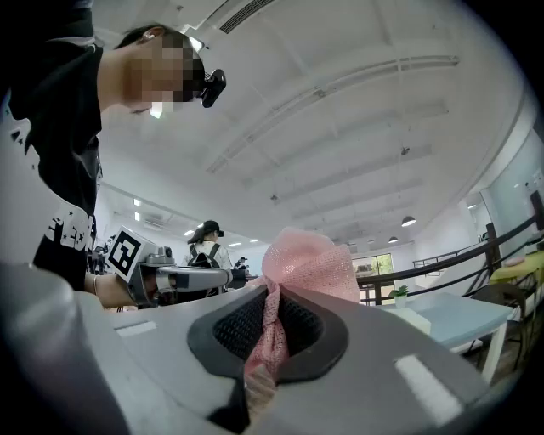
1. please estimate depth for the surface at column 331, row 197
4.82 meters.
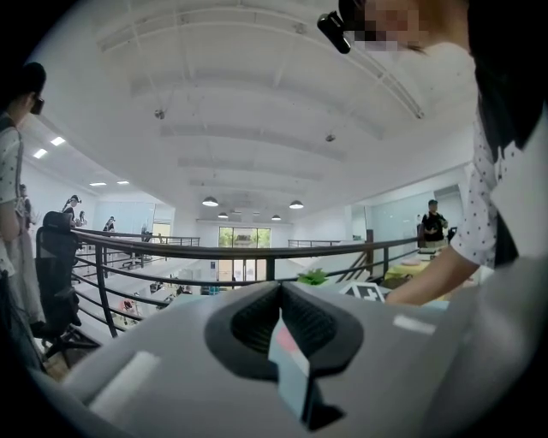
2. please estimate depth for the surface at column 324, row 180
5.41 meters.
